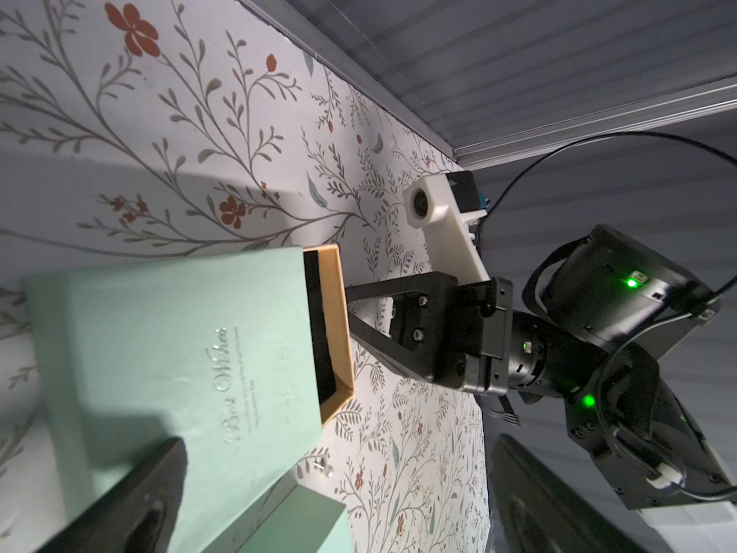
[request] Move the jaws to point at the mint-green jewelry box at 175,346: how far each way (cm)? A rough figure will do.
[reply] left by 5 / up by 3
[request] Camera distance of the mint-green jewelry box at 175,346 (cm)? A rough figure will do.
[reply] 10
